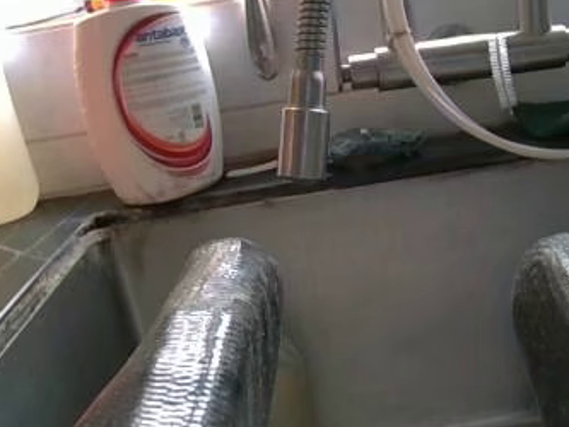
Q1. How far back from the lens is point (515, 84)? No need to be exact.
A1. 49 centimeters

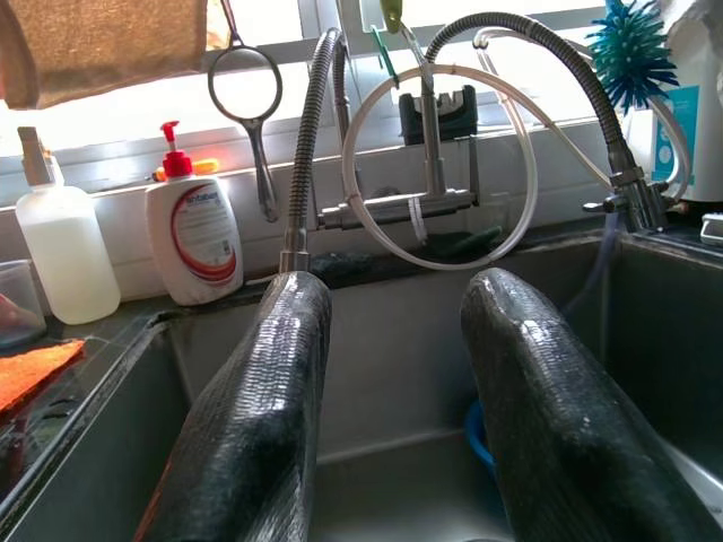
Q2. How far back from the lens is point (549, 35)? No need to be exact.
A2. 38 centimeters

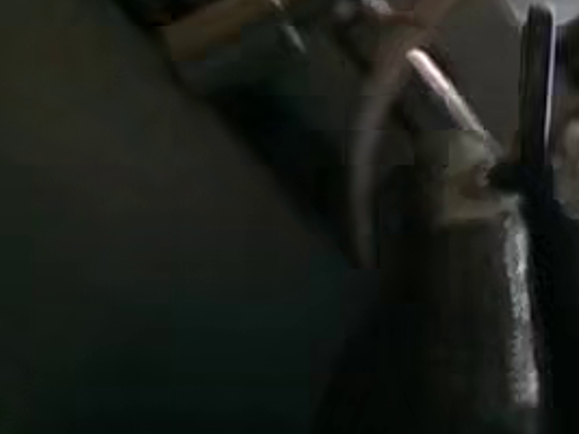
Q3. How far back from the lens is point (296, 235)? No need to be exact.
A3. 44 centimeters

